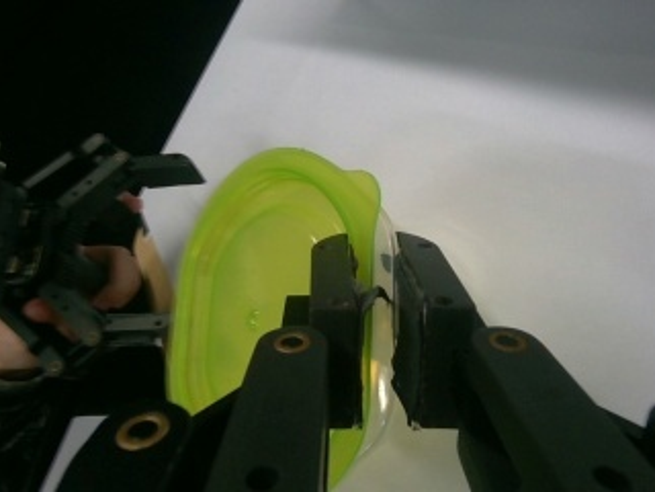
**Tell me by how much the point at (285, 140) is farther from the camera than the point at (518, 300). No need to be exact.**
0.14 m

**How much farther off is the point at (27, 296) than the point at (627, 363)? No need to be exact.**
0.12 m

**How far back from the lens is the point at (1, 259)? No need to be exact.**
0.23 m

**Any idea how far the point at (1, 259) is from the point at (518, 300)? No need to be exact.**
0.25 m

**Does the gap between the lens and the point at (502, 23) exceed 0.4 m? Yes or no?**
no

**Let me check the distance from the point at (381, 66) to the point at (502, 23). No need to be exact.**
0.07 m

